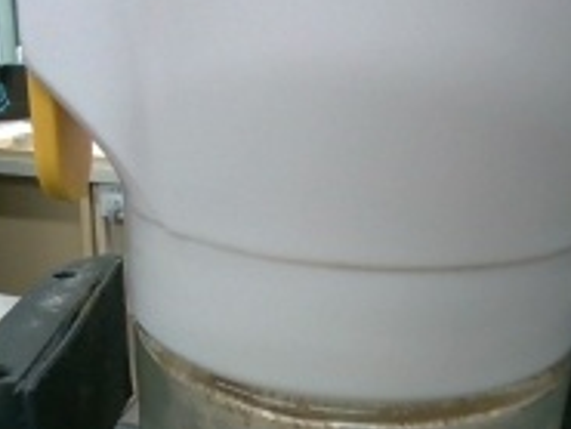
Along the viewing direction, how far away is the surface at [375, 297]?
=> Around 0.062 meters
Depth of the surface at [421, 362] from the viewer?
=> Around 0.064 meters
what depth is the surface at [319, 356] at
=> Around 0.064 meters
